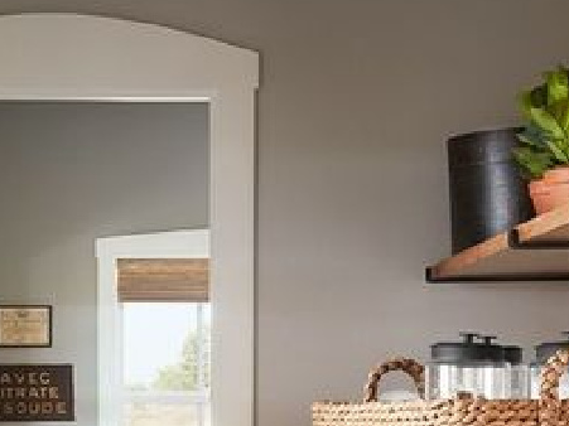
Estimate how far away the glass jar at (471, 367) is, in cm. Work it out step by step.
Endpoints: (425, 368), (529, 369)
Actual size ≈ 21.9 cm
Size in the image = √((529 − 425)² + (369 − 368)²) = 104 px
Focal length ≈ 1760 px
Depth = focal length × actual size / size in the image = 1760 × 21.9 / 104 = 370.6 cm
